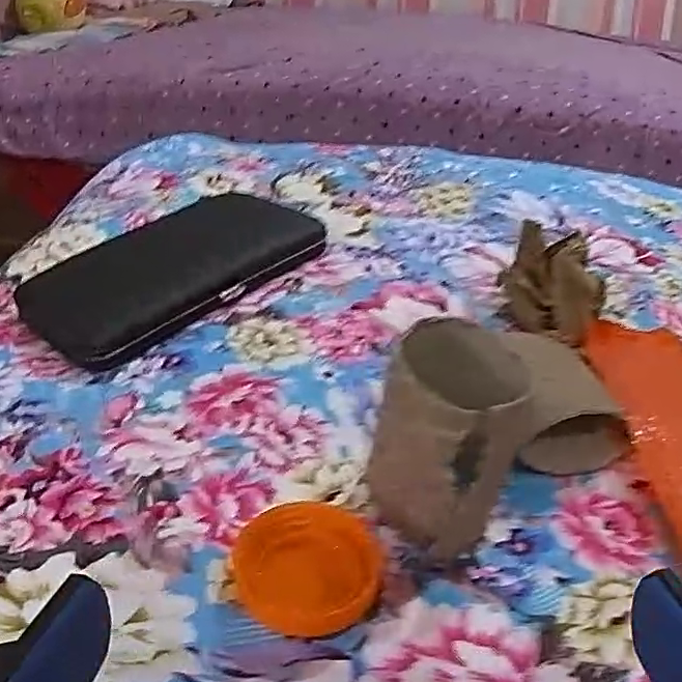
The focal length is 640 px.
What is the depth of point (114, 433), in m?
0.22
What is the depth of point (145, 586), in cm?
16.8
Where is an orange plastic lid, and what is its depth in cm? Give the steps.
Location: (308, 567)
Endpoints: (227, 562), (384, 578)
Size in pixels = √((384 - 227)² + (578 - 562)²) = 158 px
Actual size ≈ 4.3 cm
Depth = focal length · actual size / size in pixels = 640 · 4.3 / 158 = 17.4 cm
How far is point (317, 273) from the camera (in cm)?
31.3
